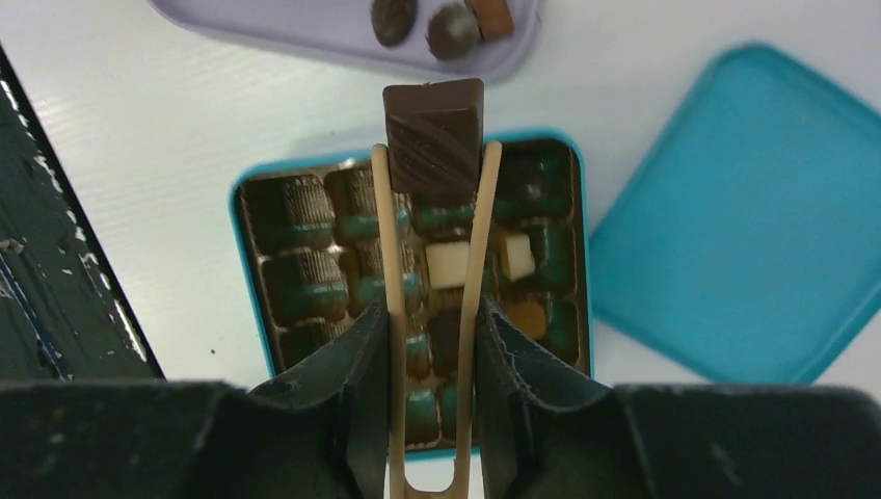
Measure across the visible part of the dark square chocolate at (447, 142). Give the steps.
True span: about 2.3 cm
Opposite edges: (389, 147), (481, 140)
Span in the image = sqrt((481 - 389)^2 + (147 - 140)^2) = 92 px
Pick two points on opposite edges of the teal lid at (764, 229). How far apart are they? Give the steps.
True span: about 19.0 cm
Opposite edges: (677, 361), (852, 97)
Span in the image = sqrt((852 - 677)^2 + (361 - 97)^2) = 317 px
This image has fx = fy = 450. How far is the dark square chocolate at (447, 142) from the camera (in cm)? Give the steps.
Distance from the camera = focal length * true span / span in the image = 450 * 2.3 / 92 = 11.2 cm
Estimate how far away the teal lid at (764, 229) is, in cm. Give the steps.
Distance from the camera = focal length * true span / span in the image = 450 * 19.0 / 317 = 27.0 cm
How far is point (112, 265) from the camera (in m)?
0.297
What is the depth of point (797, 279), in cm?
29.3
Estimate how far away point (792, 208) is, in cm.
28.1
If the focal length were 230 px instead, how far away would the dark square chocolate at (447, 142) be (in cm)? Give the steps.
Distance from the camera = focal length * true span / span in the image = 230 * 2.3 / 92 = 5.8 cm
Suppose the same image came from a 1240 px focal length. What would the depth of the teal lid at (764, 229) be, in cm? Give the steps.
Distance from the camera = focal length * true span / span in the image = 1240 * 19.0 / 317 = 74.3 cm
